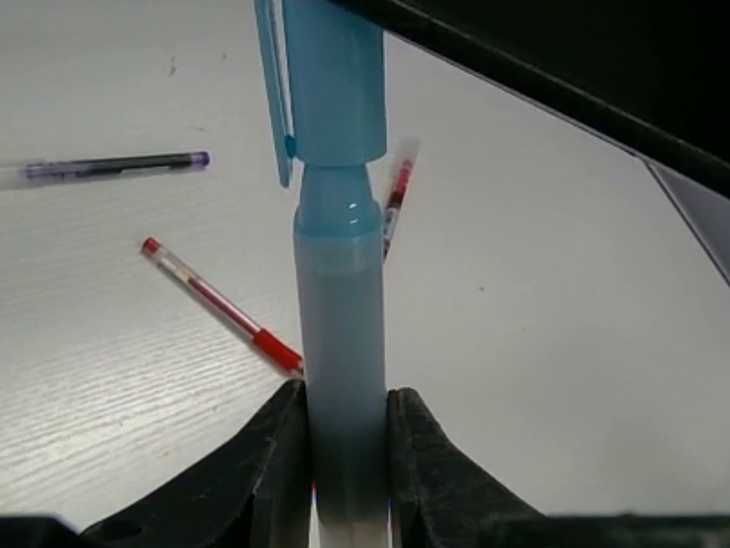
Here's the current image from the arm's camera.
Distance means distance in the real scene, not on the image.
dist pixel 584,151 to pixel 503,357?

0.288 m

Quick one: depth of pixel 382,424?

0.115 m

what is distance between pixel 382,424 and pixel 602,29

0.067 m

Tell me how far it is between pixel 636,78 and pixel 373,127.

0.037 m

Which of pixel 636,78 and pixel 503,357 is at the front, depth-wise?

pixel 636,78

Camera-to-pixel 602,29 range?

0.092 m

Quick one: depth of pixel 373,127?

0.107 m

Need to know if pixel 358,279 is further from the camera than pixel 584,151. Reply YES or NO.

NO

